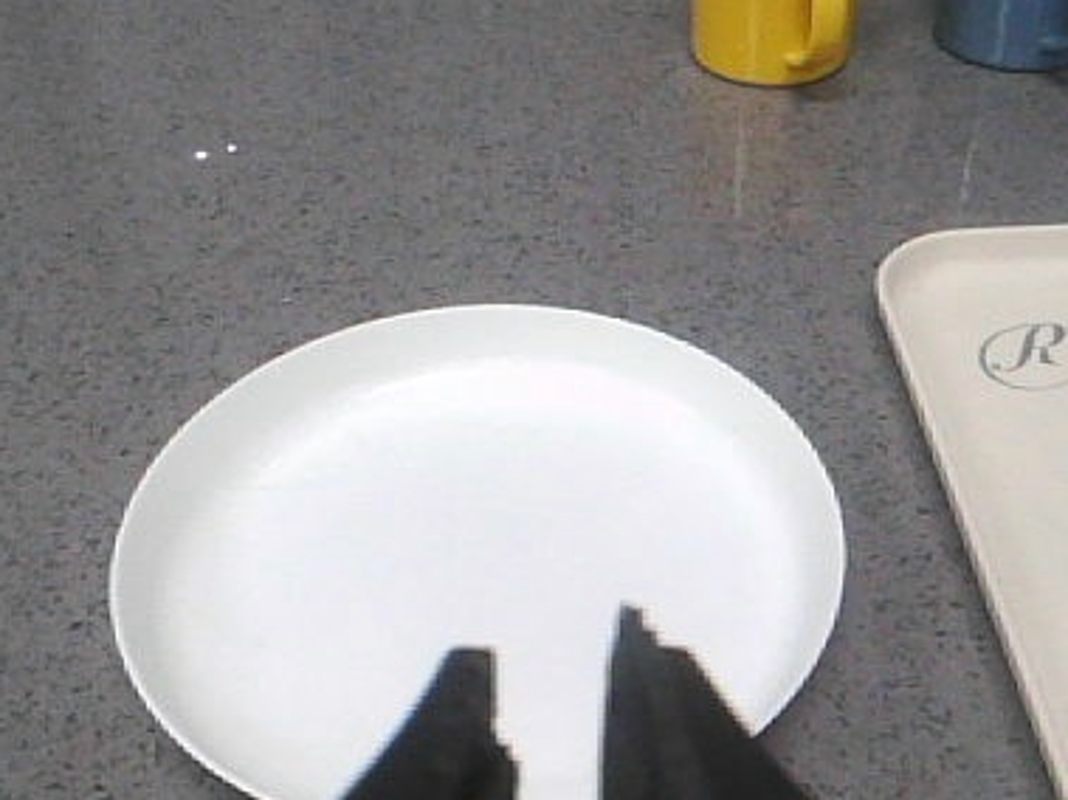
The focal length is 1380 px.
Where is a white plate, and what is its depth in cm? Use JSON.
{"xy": [426, 483], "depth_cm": 39.7}
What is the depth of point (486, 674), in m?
0.116
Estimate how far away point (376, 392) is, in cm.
41.8
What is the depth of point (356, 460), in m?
0.403
